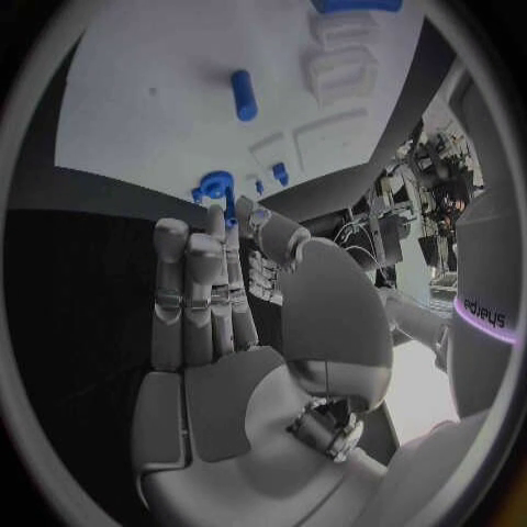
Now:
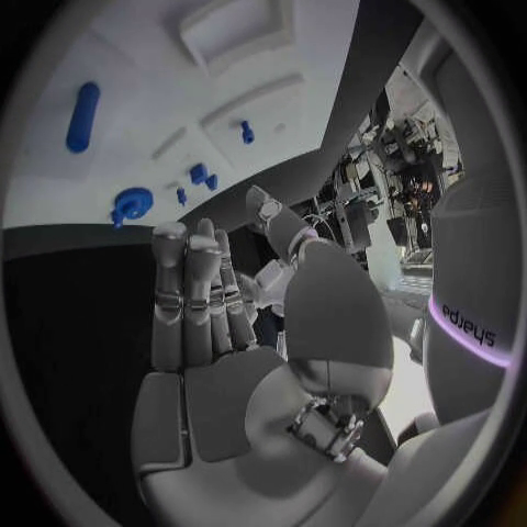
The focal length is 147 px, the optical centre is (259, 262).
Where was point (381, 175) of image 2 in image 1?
[414, 190]
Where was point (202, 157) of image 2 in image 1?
[284, 158]
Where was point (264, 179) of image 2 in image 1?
[318, 184]
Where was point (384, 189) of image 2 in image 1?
[417, 205]
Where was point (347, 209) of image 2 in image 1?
[381, 222]
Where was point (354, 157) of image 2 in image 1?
[388, 171]
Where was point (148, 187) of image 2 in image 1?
[233, 173]
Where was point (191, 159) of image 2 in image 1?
[276, 158]
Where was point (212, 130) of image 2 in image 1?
[301, 138]
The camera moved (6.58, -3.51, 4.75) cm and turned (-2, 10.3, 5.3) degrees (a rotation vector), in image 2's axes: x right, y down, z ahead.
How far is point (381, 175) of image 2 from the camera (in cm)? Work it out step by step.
Match in image 1: (414, 190)
Lens distortion: too large to triangulate
Depth by eye ≈ 220.5 cm
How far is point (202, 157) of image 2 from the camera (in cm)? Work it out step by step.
Match in image 1: (284, 158)
Lens distortion: too large to triangulate
Depth by eye ≈ 17.0 cm
